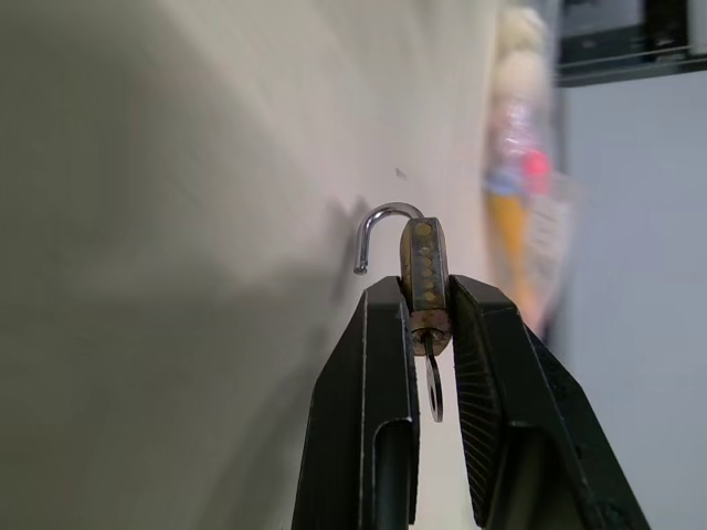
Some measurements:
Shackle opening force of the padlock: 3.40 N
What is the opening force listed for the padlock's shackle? 3.40 N
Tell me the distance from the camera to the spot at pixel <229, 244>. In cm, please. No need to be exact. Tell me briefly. Close to 8 centimeters.
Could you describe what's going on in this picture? A black two-fingered gripper is holding a small open padlock with a key in it above a pale surface, with some blurry colourful items in the background.
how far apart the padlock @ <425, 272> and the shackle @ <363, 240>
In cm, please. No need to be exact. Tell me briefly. Roughly 3 centimeters in a straight line.
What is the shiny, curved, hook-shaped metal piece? It's the open shackle of a padlock.
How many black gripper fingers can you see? There are two black gripper fingers.
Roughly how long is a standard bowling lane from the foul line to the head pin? It's about 18.3 metres, or 60 feet.
